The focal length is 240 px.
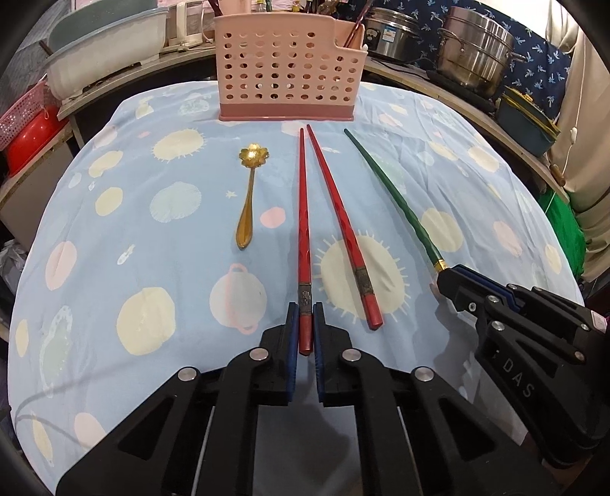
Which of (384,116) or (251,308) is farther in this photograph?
(384,116)

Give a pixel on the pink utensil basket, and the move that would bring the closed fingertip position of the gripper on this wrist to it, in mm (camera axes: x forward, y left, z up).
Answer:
(286,65), offset (83, 22, 248)

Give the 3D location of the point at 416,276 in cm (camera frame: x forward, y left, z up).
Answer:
(15.4, -7.9, -2.0)

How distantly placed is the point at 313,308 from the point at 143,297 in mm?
110

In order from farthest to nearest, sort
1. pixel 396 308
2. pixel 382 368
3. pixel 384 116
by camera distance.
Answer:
pixel 384 116 > pixel 396 308 > pixel 382 368

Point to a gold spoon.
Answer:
[248, 198]

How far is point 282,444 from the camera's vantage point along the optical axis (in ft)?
0.284

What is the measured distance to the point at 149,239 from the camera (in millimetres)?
150

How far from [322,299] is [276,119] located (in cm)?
23.8

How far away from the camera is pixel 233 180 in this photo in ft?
0.637

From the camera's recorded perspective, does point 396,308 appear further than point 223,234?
No

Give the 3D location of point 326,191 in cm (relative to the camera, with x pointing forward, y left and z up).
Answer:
(19.4, -1.8, 4.8)

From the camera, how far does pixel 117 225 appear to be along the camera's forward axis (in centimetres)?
15.2

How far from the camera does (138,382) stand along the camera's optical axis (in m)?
0.090

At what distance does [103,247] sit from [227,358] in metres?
0.138

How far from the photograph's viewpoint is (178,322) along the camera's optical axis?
4.67 inches

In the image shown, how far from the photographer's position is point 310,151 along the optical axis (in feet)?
0.753

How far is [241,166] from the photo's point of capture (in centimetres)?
20.7

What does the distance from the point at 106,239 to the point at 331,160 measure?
8.75 inches
